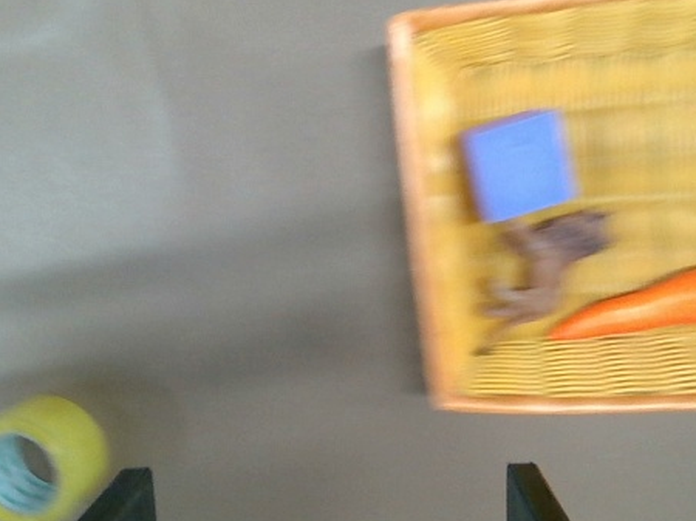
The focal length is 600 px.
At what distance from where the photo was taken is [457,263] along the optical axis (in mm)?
459

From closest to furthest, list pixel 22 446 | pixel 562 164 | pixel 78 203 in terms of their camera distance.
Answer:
pixel 562 164
pixel 78 203
pixel 22 446

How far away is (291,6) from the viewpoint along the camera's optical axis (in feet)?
1.546

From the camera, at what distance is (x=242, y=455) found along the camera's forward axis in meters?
0.543

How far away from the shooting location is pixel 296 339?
1.691ft

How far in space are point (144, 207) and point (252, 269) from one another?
0.361 feet

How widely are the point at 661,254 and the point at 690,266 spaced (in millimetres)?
23

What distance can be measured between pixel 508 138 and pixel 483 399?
0.610 ft

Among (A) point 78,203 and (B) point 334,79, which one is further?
(A) point 78,203

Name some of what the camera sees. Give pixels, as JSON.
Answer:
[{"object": "orange tray", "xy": [409, 192]}]

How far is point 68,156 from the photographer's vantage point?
53.2cm

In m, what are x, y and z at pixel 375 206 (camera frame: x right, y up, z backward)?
(0.022, 0.044, -0.483)

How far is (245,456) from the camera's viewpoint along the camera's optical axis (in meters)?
0.543

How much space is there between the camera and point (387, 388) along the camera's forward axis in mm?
506

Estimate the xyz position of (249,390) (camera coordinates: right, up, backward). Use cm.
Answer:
(-8.6, -11.4, -53.2)

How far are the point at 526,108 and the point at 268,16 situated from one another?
0.216 metres

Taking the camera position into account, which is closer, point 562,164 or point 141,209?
point 562,164

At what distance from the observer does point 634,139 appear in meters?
0.436
